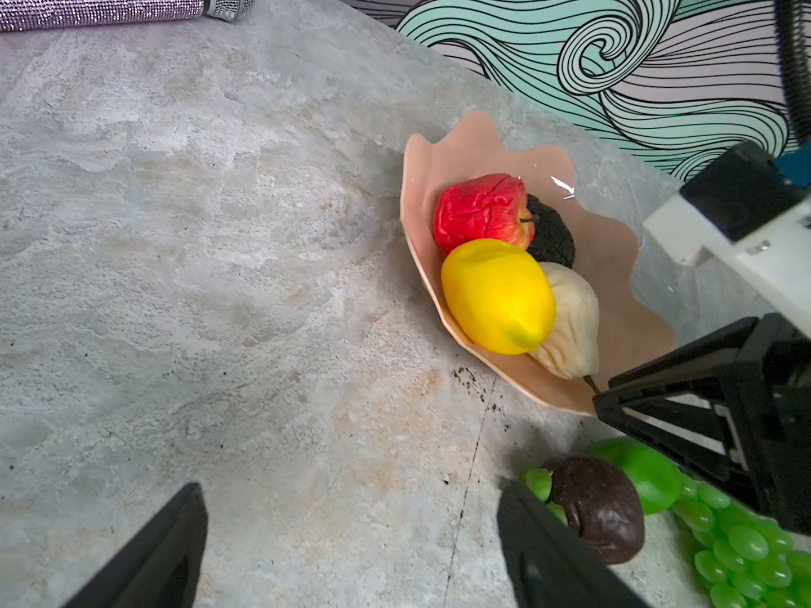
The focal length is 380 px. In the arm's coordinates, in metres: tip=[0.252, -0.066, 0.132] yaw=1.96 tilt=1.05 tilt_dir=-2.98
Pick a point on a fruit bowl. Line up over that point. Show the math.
Fruit bowl: pixel (600, 252)
Where the gripper would land: (256, 513)
Error right in the image ~ 0.287 m
Error up in the image ~ 0.196 m
Image right, in the arm's axes = (cos(yaw), sin(yaw)) = (cos(1.96), sin(1.96)) = (-0.379, 0.925)
Image up, in the arm's axes = (-sin(yaw), cos(yaw)) = (-0.925, -0.379)
Move = error right * image right + error up * image up = 0.287 * (-0.379, 0.925) + 0.196 * (-0.925, -0.379) = (-0.290, 0.191) m
Goal = tip + move = (0.252, -0.066) + (-0.290, 0.191) = (-0.038, 0.125) m
Length of the move = sqrt((-0.290)**2 + 0.191**2) = 0.347 m
Lined up before the move (within 0.02 m)? 0.347 >= 0.02, so no
